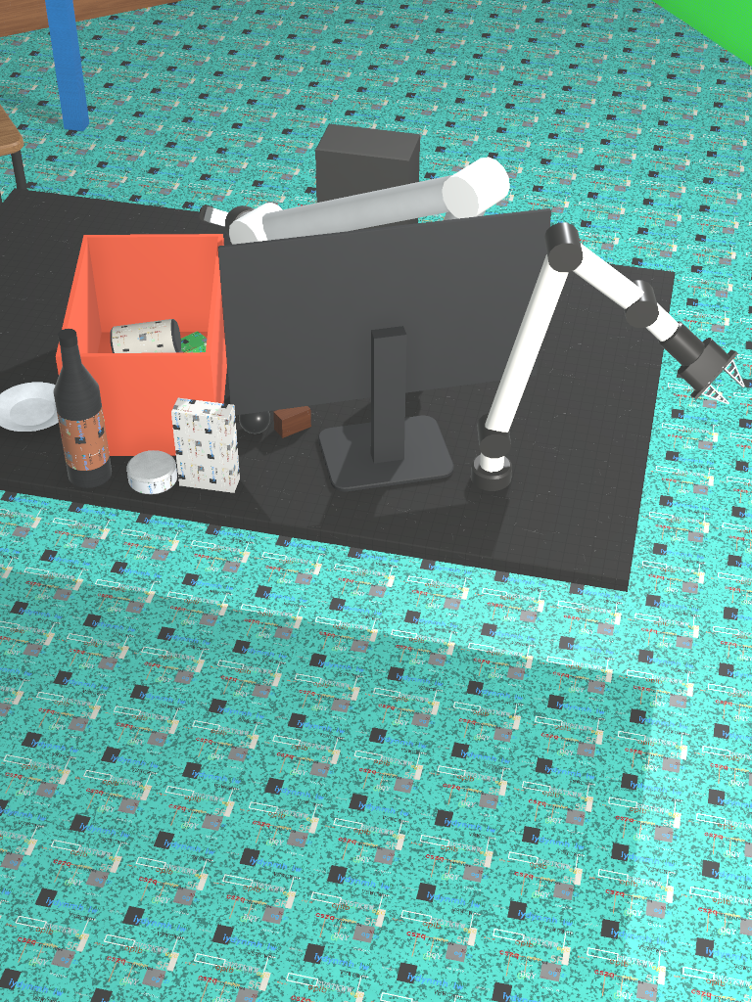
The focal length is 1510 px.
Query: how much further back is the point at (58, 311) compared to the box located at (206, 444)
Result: 0.47 meters
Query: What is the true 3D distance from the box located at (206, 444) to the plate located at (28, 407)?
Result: 0.43 meters
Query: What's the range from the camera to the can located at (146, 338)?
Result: 2.81 meters
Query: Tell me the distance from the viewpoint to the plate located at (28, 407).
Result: 2.79 meters
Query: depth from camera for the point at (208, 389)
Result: 2.60 meters
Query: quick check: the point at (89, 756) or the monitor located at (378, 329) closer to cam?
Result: The monitor located at (378, 329)
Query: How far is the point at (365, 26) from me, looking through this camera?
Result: 5.71 meters
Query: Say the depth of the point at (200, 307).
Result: 2.93 meters
